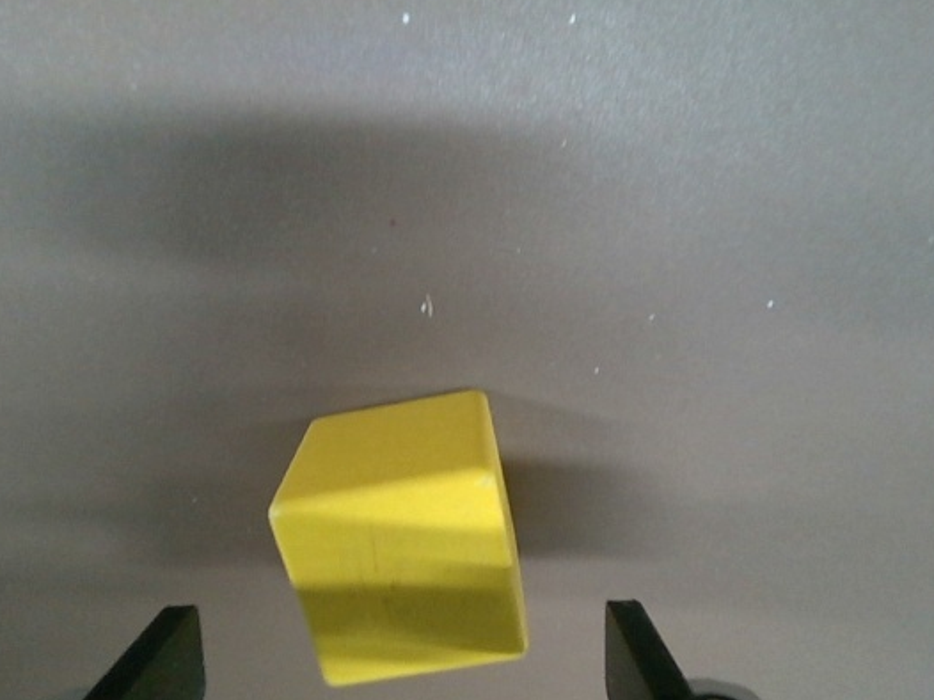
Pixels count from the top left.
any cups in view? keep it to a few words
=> No, no cups.
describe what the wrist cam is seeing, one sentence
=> A yellow block sits on a plain grey-brown surface with a few light specks, and two dark gripper fingertips show at the bottom edge.
How much up or down, in end-effector terms, separates the jaws' aim from the block seen at (398, 539)? I need it in mm.
=> 27 millimeters up
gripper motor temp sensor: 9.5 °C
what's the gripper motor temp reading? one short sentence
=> The gripper motor temp reads 9.5 °C.
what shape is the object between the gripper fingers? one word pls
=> Cube
